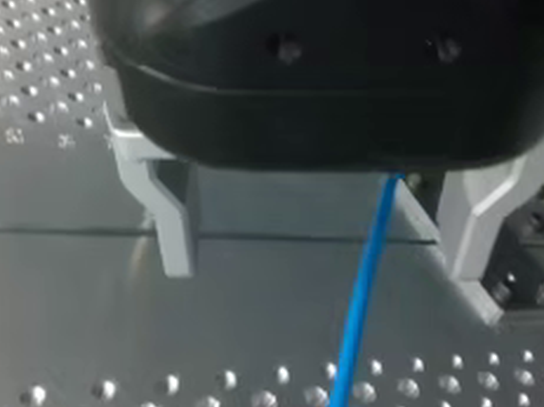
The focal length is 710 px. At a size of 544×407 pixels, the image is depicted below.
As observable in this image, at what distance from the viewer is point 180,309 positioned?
0.804 ft

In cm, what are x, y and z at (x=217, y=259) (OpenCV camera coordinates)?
(-2.1, 2.2, 27.3)

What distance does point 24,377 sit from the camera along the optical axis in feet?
0.660

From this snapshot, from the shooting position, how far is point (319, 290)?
0.281 meters

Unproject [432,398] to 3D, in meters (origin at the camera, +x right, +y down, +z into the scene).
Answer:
(0.058, 0.070, 0.256)

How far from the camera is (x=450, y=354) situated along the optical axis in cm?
28.1

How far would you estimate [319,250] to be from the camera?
30.2 cm

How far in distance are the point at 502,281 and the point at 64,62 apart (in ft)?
0.757

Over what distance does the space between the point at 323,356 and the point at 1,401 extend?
110 mm

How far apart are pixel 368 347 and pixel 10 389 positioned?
12.8 centimetres

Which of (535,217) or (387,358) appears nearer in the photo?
(387,358)

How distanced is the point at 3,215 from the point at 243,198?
103 mm

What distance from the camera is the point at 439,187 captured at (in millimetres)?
377

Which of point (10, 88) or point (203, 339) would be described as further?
point (10, 88)

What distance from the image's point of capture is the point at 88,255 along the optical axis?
0.249m

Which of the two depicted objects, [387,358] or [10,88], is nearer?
[387,358]

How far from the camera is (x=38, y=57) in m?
0.343

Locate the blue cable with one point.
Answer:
[347,363]
